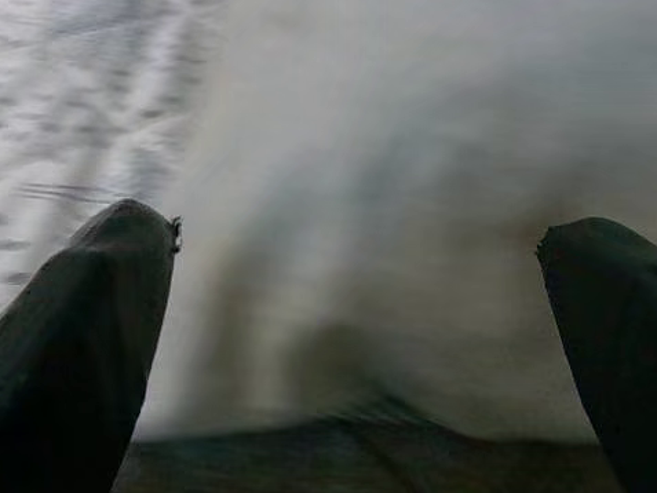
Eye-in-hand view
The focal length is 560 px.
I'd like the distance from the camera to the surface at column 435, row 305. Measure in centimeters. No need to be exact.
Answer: About 11 centimeters
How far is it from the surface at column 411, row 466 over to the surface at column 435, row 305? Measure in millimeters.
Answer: About 55 millimeters
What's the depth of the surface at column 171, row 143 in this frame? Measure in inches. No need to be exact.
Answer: About 10 inches
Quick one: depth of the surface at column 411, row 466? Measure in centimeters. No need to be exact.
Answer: About 14 centimeters
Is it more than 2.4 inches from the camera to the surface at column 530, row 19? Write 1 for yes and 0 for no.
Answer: 1
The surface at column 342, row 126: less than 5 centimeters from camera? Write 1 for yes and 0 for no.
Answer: 0
